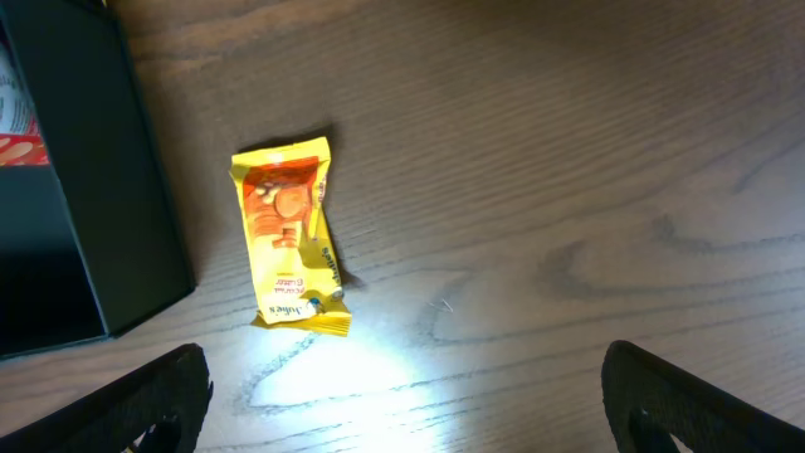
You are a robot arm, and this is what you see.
Which side should I shove the box located at (93, 257) from, left or right, so it slides out of the frame across the closer side edge?
a) right
b) left
a) right
Which way, right or left, should you tell someone standing in front of the camera and facing it to turn so the box located at (93, 257) is straight ahead?
a) left
b) right
b) right
